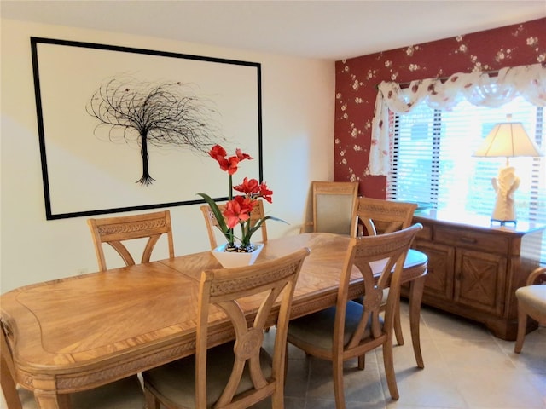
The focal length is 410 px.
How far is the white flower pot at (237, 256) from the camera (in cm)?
205.9
